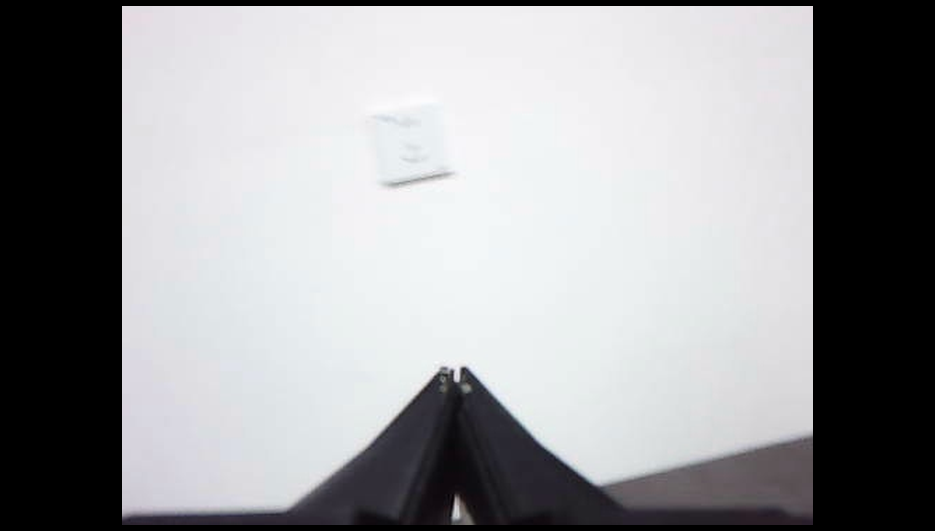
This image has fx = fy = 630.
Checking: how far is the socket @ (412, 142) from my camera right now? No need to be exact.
0.82 meters

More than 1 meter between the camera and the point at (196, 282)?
no

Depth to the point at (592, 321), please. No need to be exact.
0.88 meters

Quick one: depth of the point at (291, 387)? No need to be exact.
0.83 meters

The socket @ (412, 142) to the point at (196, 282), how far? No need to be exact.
0.33 meters

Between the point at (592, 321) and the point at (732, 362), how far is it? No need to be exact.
0.21 meters

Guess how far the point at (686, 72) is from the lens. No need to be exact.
0.85 meters

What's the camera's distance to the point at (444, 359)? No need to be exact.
0.86 meters

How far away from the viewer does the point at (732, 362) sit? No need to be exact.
0.90 meters

